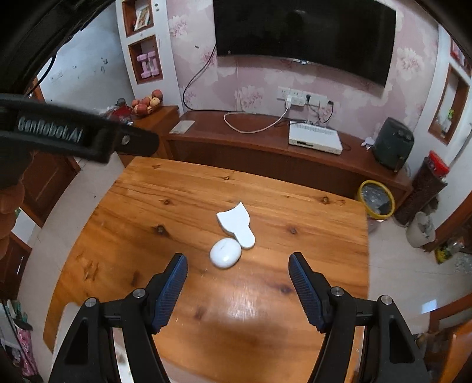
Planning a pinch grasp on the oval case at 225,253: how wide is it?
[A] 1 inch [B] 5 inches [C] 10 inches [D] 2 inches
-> D
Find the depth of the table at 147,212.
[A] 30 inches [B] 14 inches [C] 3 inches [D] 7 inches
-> B
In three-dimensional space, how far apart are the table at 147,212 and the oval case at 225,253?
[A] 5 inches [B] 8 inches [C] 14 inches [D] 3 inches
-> B
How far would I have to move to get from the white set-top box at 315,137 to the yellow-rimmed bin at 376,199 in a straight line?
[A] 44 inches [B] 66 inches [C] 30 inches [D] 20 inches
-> D
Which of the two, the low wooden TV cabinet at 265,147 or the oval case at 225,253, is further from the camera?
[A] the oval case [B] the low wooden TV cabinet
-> B
